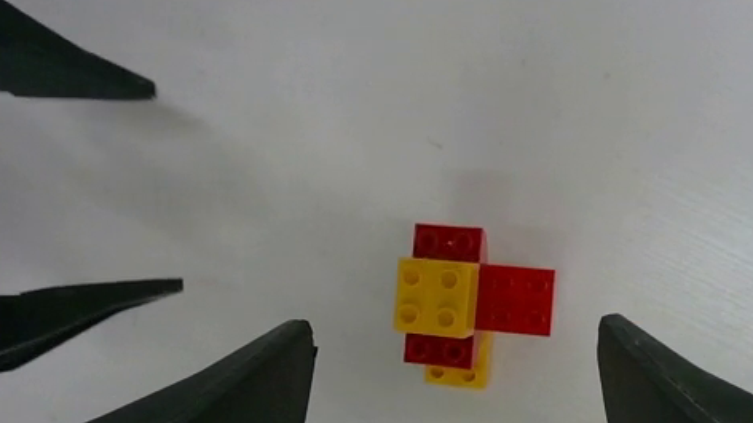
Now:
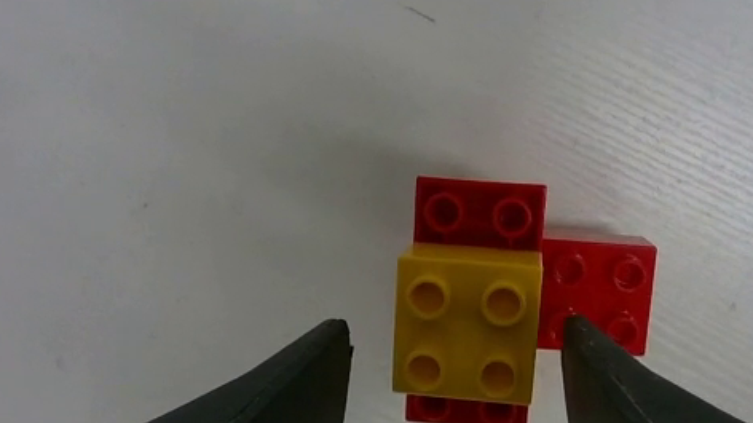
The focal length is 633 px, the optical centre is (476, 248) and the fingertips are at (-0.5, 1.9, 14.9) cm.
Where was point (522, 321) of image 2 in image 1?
[459, 287]
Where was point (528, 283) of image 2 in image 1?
[463, 271]
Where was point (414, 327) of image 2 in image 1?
[405, 293]
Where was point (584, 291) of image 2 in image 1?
[511, 293]
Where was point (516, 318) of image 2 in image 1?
[453, 288]
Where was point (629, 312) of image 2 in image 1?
[538, 307]
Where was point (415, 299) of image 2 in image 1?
[406, 278]
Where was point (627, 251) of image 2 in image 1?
[536, 272]
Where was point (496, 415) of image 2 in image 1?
[454, 351]
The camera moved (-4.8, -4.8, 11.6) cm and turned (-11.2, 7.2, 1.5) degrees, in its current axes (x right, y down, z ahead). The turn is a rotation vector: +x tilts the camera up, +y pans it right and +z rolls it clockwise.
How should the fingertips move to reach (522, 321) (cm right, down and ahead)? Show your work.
Same point in image 1: (459, 287)
Lens distortion: small
Corrected for the turn = (459, 287) rotated by (11.2, -7.2, -1.5) degrees = (377, 164)
Parallax in y = 164 - 321 = -157 px
Pixels from centre = 164 - 248 = -84 px
Depth = (focal length * move down - pixels from centre * move ahead) / parallax = (633 * (-4.8) - (-84) * 11.6) / (-157) = (-3038.4 - (-974.4)) / (-157) = -2064 / (-157) = 13.1 cm
Right of the camera = (x - centre x) * depth / focal length = (522 - 476) * 13.1 / 633 = 1.0 cm
Down from the camera = (y - centre y) * depth / focal length = (321 - 248) * 13.1 / 633 = 1.5 cm
From the fingertips = (right, down, depth) - fingertips = (1.0, 1.5, 13.1) - (-0.5, 1.9, 14.9) = (1.5, -0.4, -1.8) cm
Between the fingers? maybe
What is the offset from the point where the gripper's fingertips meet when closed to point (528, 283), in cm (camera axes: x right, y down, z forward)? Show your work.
Same point in image 1: (463, 271)
Lens distortion: small
Corrected for the turn = (463, 271) rotated by (11.2, -7.2, -1.5) degrees = (381, 147)
Parallax in x = 381 - 528 = -147 px
Pixels from centre = 381 - 476 = -95 px
Depth = (focal length * move right - pixels from centre * move ahead) / parallax = (633 * (-4.8) - (-95) * 11.6) / (-147) = (-3038.4 - (-1102)) / (-147) = -1936.4 / (-147) = 13.2 cm
Right of the camera = (x - centre x) * depth / focal length = (528 - 476) * 13.2 / 633 = 1.1 cm
Down from the camera = (y - centre y) * depth / focal length = (283 - 248) * 13.2 / 633 = 0.7 cm
From the fingertips = (right, down, depth) - fingertips = (1.1, 0.7, 13.2) - (-0.5, 1.9, 14.9) = (1.6, -1.2, -1.7) cm
Between the fingers? no
